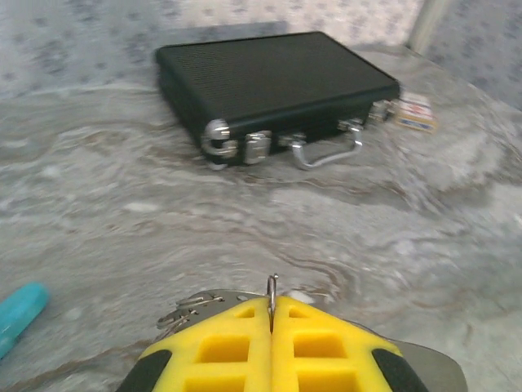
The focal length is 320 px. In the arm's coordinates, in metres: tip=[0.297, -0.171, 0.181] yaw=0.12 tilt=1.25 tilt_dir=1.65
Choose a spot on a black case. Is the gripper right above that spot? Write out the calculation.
Black case: pixel (236, 91)
Going straight down, the gripper lands: below the picture
Offset right in the picture ~ -0.027 m
Offset up in the picture ~ 0.307 m
Picture right, in the arm's axes = (cos(yaw), sin(yaw)) = (cos(0.12), sin(0.12)) = (0.993, 0.120)
Picture up, in the arm's axes = (-sin(yaw), cos(yaw)) = (-0.120, 0.993)
Move = offset right * picture right + offset up * picture up = -0.027 * (0.993, 0.120) + 0.307 * (-0.120, 0.993) = (-0.064, 0.302) m
New position = tip + move = (0.297, -0.171) + (-0.064, 0.302) = (0.233, 0.131) m
Length of the move = sqrt((-0.064)**2 + 0.302**2) = 0.309 m
Lined up (within 0.02 m)? 0.309 >= 0.02, so no
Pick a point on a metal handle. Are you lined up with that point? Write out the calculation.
Metal handle: pixel (352, 126)
Going straight down, the gripper lands: below the picture
Offset right in the picture ~ 0.126 m
Offset up in the picture ~ 0.324 m
Picture right, in the arm's axes = (cos(yaw), sin(yaw)) = (cos(0.12), sin(0.12)) = (0.993, 0.120)
Picture up, in the arm's axes = (-sin(yaw), cos(yaw)) = (-0.120, 0.993)
Move = offset right * picture right + offset up * picture up = 0.126 * (0.993, 0.120) + 0.324 * (-0.120, 0.993) = (0.086, 0.337) m
New position = tip + move = (0.297, -0.171) + (0.086, 0.337) = (0.383, 0.166) m
Length of the move = sqrt(0.086**2 + 0.337**2) = 0.348 m
Lined up (within 0.02 m)? 0.348 >= 0.02, so no
